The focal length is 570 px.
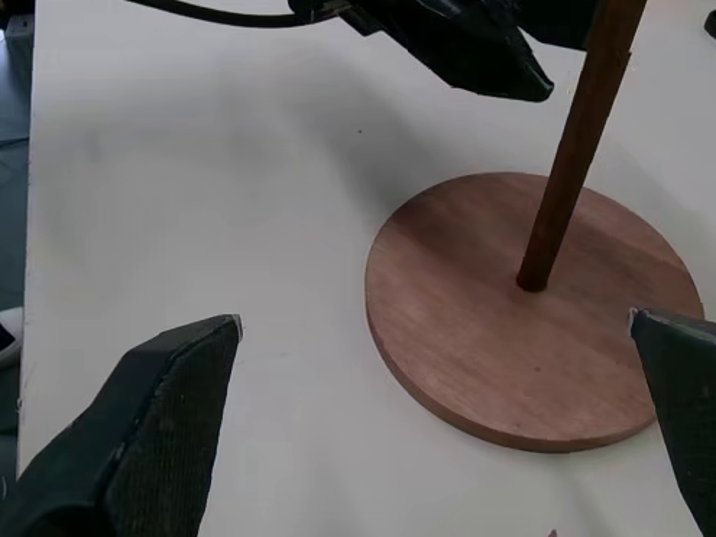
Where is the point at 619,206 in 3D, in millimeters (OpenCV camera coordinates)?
(126, -30, 269)

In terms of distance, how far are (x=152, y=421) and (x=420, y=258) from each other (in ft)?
0.619

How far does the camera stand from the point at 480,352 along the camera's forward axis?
21.7 centimetres

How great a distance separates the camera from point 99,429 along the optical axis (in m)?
0.063

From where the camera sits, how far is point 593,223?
10.27 inches

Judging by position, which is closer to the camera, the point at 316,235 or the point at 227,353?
the point at 227,353

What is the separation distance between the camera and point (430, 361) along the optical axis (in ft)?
0.703

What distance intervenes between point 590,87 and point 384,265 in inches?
4.41

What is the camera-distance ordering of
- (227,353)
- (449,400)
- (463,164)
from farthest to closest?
(463,164), (449,400), (227,353)

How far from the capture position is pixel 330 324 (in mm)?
237

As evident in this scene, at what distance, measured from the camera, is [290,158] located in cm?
30.6

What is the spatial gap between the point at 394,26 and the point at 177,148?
0.182m

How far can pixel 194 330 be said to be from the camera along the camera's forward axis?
0.089 meters

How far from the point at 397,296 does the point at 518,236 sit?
66 mm

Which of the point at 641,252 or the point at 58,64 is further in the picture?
the point at 58,64

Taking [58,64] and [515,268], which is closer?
[515,268]

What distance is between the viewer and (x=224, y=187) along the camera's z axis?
291 mm

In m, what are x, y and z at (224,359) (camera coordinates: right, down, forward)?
(-0.022, 0.015, 0.095)

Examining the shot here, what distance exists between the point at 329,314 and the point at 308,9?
0.384 feet

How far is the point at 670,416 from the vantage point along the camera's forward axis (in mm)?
87

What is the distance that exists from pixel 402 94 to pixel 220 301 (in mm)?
177

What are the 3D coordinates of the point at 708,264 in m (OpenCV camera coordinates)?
(0.163, -0.002, 0.259)

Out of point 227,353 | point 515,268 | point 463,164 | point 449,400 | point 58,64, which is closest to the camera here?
point 227,353
